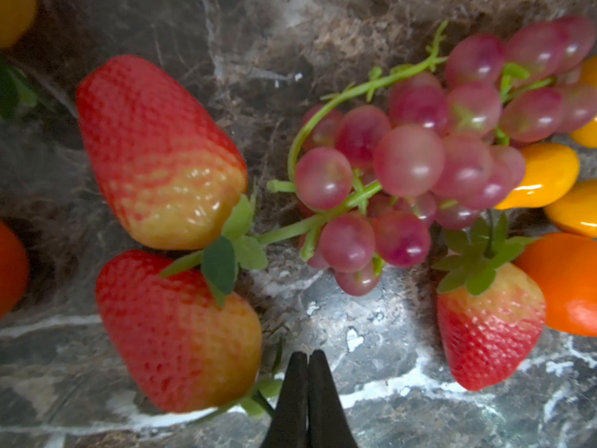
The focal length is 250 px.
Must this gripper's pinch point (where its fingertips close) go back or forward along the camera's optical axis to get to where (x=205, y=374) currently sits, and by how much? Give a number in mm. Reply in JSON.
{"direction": "back", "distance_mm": 20}

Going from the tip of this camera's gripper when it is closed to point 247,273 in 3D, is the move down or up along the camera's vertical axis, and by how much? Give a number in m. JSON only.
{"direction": "up", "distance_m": 0.032}

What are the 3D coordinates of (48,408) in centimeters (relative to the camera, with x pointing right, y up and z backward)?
(-9.3, -6.4, -9.7)

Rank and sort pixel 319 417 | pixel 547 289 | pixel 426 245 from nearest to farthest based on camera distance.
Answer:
pixel 319 417, pixel 426 245, pixel 547 289

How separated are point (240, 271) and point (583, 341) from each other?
0.20 metres

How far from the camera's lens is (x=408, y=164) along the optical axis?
0.07 m

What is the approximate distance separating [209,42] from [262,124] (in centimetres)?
3.3

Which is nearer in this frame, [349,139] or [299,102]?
[349,139]

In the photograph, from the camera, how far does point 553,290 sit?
105 millimetres

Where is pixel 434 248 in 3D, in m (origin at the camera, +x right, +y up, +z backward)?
(0.066, -0.011, -0.120)

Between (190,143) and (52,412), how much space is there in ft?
0.36

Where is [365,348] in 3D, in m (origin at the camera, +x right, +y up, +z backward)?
(0.032, -0.055, -0.117)

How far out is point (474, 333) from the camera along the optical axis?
97 millimetres

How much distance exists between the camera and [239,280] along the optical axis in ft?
0.34

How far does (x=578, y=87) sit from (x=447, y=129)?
0.239 feet

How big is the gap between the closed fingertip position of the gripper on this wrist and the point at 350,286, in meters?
0.03

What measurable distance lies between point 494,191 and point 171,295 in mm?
108

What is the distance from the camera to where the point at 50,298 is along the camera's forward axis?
93 mm

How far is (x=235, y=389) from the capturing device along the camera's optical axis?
0.256ft

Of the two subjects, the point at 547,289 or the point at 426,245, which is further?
the point at 547,289

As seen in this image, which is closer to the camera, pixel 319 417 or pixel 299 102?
pixel 319 417

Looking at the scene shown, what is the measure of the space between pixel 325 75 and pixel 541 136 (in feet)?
0.29

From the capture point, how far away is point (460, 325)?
9.9cm

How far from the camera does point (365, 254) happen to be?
8.0 cm

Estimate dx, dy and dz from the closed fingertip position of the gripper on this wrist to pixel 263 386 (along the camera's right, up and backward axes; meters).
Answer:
(-0.016, -0.008, -0.003)

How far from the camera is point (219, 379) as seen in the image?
0.247 ft

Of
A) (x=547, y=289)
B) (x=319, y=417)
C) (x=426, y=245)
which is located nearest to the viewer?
(x=319, y=417)
